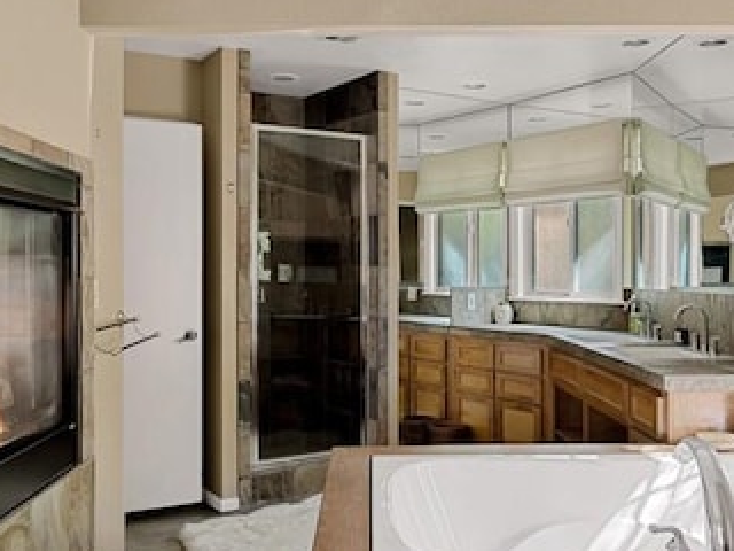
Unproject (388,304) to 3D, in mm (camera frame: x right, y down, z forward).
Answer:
(121, 155, 4505)

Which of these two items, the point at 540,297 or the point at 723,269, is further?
the point at 540,297

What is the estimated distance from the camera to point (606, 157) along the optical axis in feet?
14.8

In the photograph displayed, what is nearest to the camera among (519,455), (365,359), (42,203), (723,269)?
(42,203)

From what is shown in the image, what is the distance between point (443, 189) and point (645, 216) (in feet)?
6.14

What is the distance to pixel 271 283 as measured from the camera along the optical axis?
4.37m

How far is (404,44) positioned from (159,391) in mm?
2007

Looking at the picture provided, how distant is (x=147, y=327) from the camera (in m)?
3.93

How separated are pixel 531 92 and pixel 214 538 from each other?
2894 mm

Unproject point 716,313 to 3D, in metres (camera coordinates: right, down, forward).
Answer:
(1.60, 0.17, 3.75)

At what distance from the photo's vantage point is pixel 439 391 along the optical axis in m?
5.40

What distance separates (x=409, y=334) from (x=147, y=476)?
7.42ft

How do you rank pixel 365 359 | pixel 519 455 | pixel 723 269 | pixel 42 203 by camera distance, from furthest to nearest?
1. pixel 365 359
2. pixel 723 269
3. pixel 519 455
4. pixel 42 203

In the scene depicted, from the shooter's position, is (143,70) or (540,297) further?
(540,297)

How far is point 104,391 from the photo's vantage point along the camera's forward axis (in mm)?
3177

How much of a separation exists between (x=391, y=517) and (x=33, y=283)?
1205 mm

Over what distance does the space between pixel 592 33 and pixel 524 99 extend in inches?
85.7

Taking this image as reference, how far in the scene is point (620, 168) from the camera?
4.40 metres

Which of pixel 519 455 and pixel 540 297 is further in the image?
pixel 540 297

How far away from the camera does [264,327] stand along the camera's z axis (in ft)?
14.3

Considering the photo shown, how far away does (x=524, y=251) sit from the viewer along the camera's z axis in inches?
213

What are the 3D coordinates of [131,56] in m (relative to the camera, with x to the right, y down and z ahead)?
(-1.14, -1.06, 4.01)

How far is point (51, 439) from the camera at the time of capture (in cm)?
238
